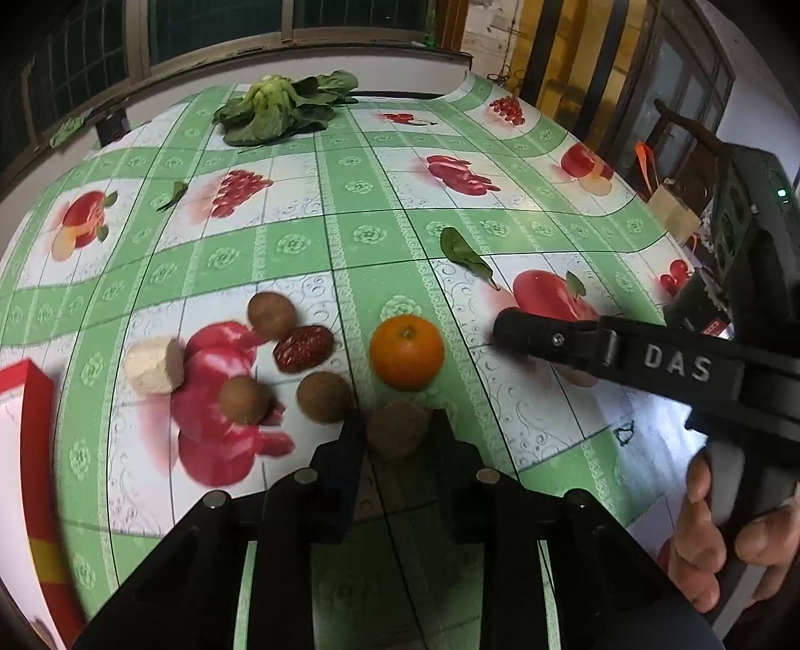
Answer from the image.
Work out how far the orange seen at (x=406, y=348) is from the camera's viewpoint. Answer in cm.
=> Looking through the camera, the orange seen at (x=406, y=348) is about 12.2 centimeters away.
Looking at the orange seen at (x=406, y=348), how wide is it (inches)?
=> To fit around the orange seen at (x=406, y=348), the fingers should spread 1.2 inches.
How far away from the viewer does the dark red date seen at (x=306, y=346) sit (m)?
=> In this image, the depth of the dark red date seen at (x=306, y=346) is roughly 0.132 meters.
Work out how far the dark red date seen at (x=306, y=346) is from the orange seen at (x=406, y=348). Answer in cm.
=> The direct distance between the dark red date seen at (x=306, y=346) and the orange seen at (x=406, y=348) works out to 4.5 centimeters.
